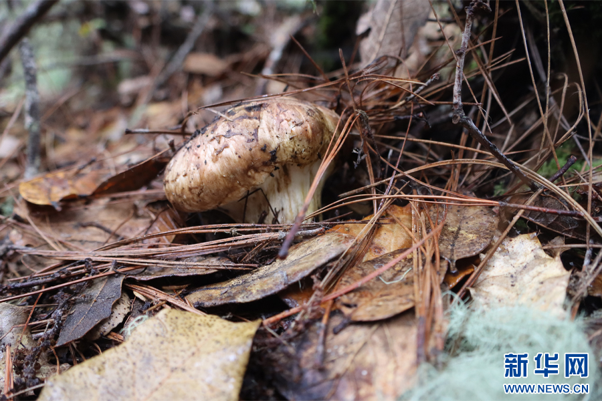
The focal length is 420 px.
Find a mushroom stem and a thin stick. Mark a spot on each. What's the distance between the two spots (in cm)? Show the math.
Mushroom stem: at (279, 196), depth: about 20.9 cm
Thin stick: at (31, 109), depth: about 29.4 cm
Difference across the image: about 18.8 cm
Depth difference = 29.4 - 20.9 = 8.5 cm
Distance = sqrt(difference across the image^2 + depth difference^2) = sqrt(18.8^2 + 8.5^2) = 20.6 cm
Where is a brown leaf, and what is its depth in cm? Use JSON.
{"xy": [274, 273], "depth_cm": 16.8}
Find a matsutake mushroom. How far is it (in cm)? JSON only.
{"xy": [253, 162], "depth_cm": 18.2}
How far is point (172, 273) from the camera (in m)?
0.18
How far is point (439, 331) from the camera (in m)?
0.14
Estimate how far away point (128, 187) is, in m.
0.27
